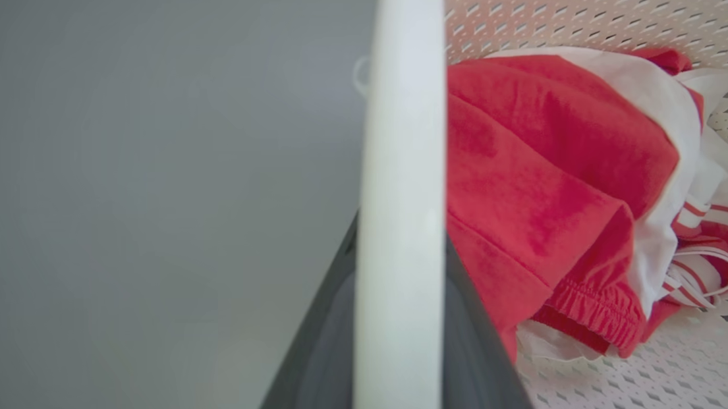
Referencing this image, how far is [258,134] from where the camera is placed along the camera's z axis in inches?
9.10

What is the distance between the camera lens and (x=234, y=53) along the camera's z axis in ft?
0.75

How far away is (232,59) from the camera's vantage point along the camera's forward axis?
0.751ft

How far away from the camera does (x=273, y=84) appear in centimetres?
22.9
